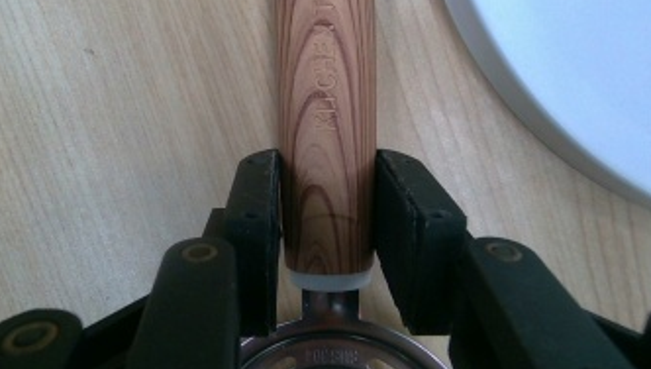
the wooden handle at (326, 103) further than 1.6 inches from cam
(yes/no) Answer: yes
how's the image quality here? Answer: It's low resolution and a bit soft, but the main shapes are clear.
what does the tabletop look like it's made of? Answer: Light wood or wood-look laminate
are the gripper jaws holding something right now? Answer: Yes, the black jaws are on either side of a handle with a wood-grain look.
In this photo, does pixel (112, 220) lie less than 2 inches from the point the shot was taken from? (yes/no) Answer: no
